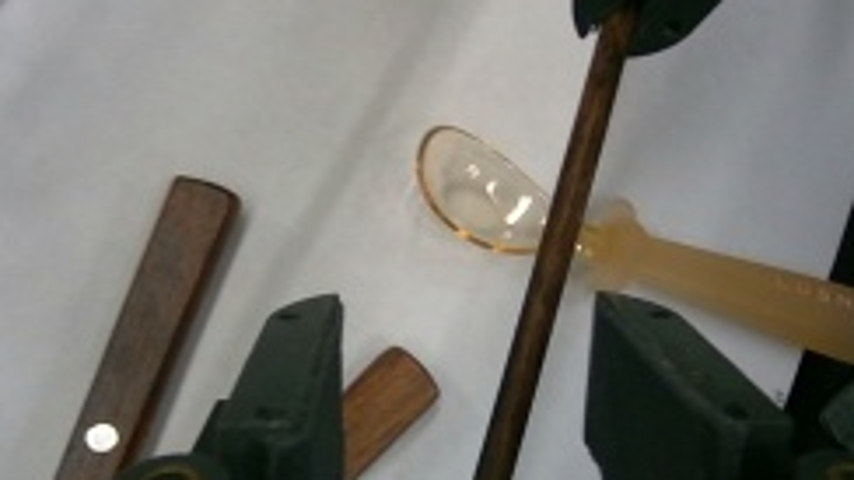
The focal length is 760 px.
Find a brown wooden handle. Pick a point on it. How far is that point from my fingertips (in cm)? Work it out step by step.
Where the fingertips would meet: pixel (470, 352), depth ≈ 11.4 cm
Brown wooden handle: pixel (176, 268), depth ≈ 16.9 cm
Forward = object depth - fingertip depth = 16.9 - 11.4 = 5.5 cm
Right of the fingertips ≈ -6.0 cm
Down from the fingertips ≈ -1.5 cm
Distance = √(forward² + right² + down²) = √(5.5² + (-6.0)² + (-1.5)²) = 8.3 cm
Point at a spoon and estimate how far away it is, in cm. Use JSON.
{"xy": [852, 327], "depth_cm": 18.1}
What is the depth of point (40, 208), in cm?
17.7
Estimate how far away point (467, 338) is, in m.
0.18
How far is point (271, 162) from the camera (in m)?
0.19
